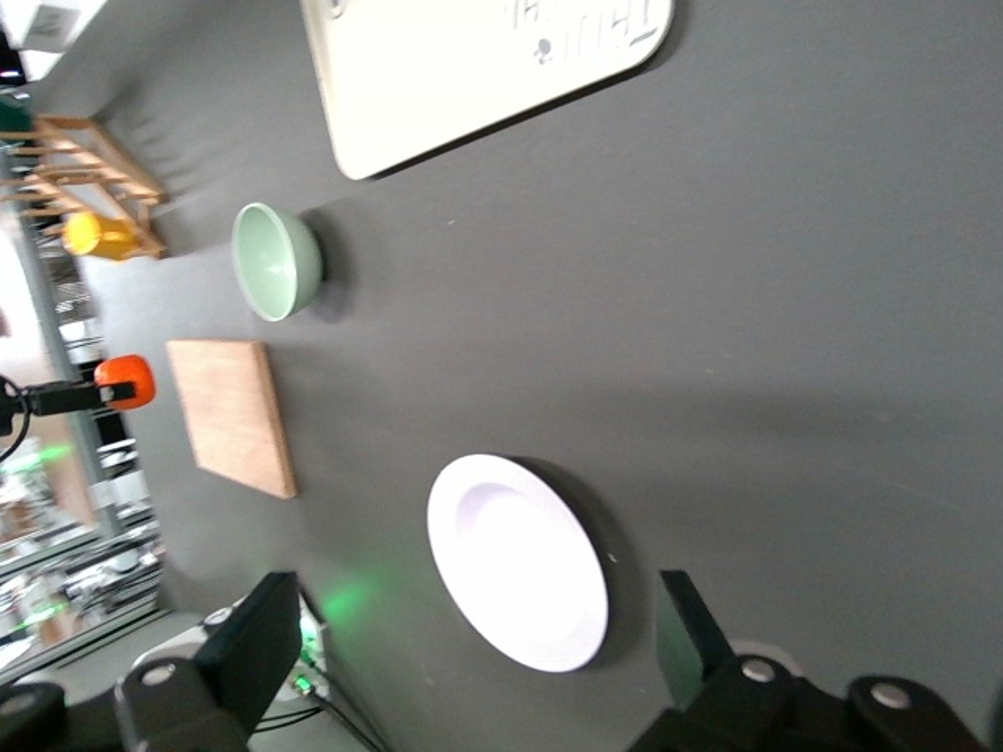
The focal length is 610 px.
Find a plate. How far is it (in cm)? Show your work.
Pixel: (517, 563)
Edges: (464, 457), (570, 669)
Span in pixels = sqrt((570 - 464)^2 + (669 - 457)^2) = 237 px
Physical span: about 21.6 cm
Depth = focal length * physical span / span in pixels = 610 * 21.6 / 237 = 55.6 cm
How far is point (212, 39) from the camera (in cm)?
75.2
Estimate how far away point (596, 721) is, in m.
0.600
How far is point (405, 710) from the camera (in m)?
0.861
